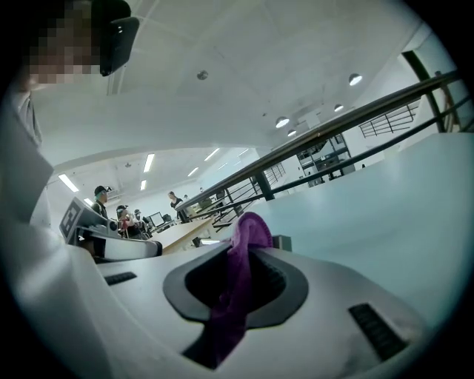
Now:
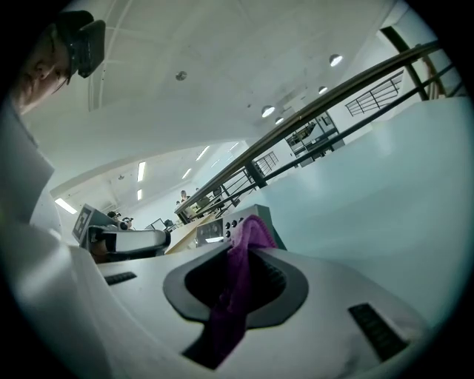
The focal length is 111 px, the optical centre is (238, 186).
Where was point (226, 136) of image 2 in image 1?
[237, 141]
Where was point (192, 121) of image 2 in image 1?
[206, 122]
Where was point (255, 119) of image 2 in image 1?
[268, 129]
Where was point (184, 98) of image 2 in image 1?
[201, 98]
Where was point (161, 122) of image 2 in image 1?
[176, 118]
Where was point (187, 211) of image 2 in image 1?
[188, 210]
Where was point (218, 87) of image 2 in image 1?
[237, 92]
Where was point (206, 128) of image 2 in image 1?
[219, 130]
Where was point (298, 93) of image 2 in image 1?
[314, 109]
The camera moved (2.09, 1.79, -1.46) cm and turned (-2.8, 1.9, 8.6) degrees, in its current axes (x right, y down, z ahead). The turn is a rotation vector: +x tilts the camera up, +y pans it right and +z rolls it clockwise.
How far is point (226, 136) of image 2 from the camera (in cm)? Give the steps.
Same point in image 1: (237, 141)
Lens distortion: small
Corrected for the turn = (237, 141) rotated by (2.8, -1.9, -8.6) degrees = (226, 135)
Parallax in y = 135 - 136 = -1 px, too small to triangulate
Depth ≈ 377.4 cm
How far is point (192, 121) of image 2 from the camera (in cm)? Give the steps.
Same point in image 1: (206, 122)
Lens distortion: too large to triangulate
Depth ≈ 255.9 cm
